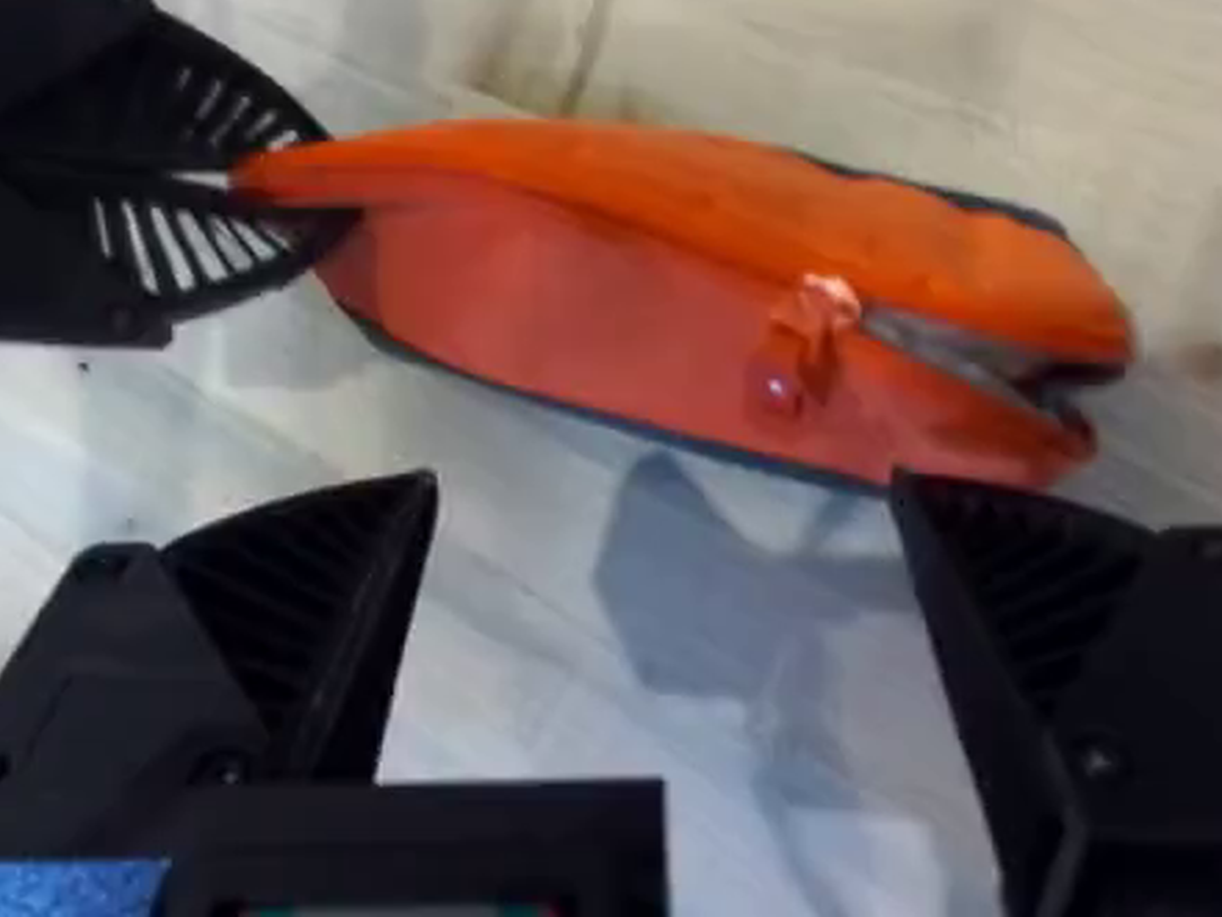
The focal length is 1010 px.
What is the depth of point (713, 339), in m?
0.226
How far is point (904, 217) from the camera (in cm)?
21.8
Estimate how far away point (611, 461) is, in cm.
31.4
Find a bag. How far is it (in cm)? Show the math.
Location: (580, 250)
Edge pixels: (248, 162), (1066, 385)
Size in pixels = √((1066 − 248)² + (385 − 162)²) = 848 px
True size ≈ 19.9 cm
Depth = focal length × true size ÷ size in pixels = 1010 × 19.9 ÷ 848 = 23.7 cm
